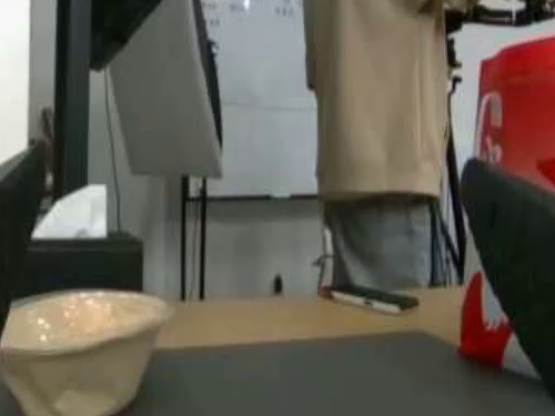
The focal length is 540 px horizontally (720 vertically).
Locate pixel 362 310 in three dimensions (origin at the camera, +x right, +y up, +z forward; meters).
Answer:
(0.135, -0.124, 0.914)

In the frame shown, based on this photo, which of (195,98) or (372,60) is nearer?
(372,60)

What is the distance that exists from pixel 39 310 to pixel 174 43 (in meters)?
1.391

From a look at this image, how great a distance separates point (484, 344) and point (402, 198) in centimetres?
87.0

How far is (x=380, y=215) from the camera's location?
156.7 cm

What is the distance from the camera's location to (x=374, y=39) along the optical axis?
148.7cm

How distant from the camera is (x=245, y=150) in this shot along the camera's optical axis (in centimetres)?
318.0

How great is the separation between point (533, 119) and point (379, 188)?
93.5 centimetres

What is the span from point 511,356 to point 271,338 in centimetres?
28.3

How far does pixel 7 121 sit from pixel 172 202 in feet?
8.056

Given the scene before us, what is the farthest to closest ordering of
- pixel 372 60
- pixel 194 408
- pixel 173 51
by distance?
pixel 173 51 → pixel 372 60 → pixel 194 408

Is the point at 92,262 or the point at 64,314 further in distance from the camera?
the point at 92,262

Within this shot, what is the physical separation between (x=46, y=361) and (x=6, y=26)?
1.751ft

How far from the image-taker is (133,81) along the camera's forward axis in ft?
6.452

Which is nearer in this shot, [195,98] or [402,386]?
[402,386]

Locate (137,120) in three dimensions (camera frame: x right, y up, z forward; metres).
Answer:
(-0.546, 0.256, 2.041)

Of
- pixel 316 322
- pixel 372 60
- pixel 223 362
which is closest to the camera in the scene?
pixel 223 362

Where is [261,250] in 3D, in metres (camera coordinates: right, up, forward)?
(-0.115, -0.200, 3.520)

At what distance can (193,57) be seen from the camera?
5.885 ft

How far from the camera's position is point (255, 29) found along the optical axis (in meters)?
3.071

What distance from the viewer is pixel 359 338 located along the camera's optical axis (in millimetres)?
752

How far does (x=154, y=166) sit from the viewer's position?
210.0cm

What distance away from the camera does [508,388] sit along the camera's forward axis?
61.3cm
